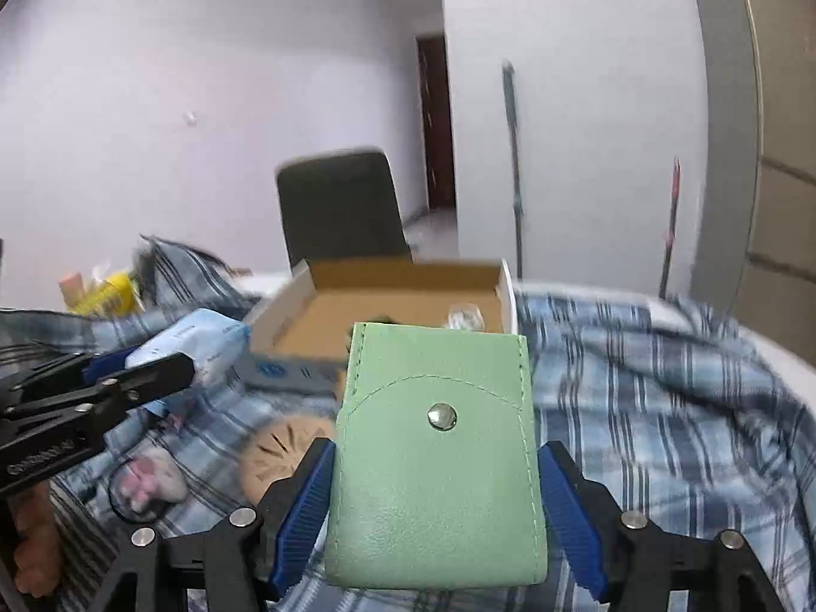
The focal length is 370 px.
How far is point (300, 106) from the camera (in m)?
1.965
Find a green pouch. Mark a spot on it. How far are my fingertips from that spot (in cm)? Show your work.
Where the fingertips would meet: pixel (437, 451), depth ≈ 12.9 cm
Green pouch: pixel (436, 471), depth ≈ 11.2 cm
Forward = object depth − fingertip depth = 11.2 − 12.9 = -1.7 cm
Right of the fingertips ≈ 0.0 cm
Down from the fingertips ≈ 0.2 cm
Distance = √(forward² + right² + down²) = √((-1.7)² + 0.0² + 0.2²) = 1.7 cm
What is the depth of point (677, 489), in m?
0.173
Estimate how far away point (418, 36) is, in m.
2.993
